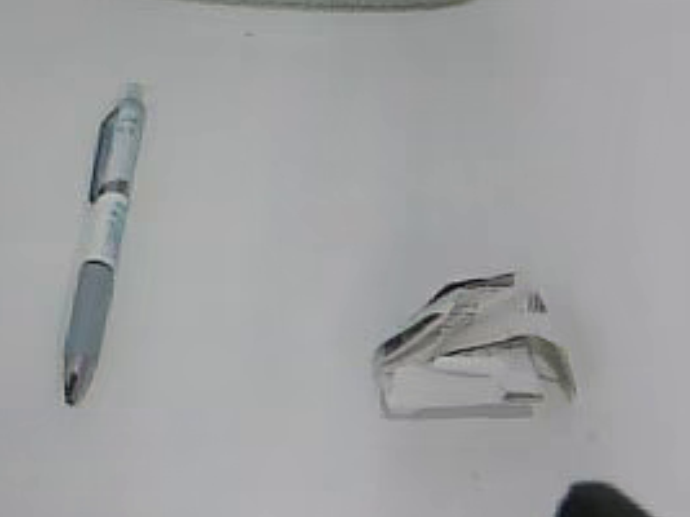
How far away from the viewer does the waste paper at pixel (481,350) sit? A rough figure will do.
16 in or so.

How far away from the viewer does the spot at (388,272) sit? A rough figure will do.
17 in or so.

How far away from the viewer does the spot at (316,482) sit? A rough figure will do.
15 in or so.

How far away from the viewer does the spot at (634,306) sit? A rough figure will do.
17 in or so.

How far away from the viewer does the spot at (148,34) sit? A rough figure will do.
20 in or so.

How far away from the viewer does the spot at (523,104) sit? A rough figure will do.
19 in or so.

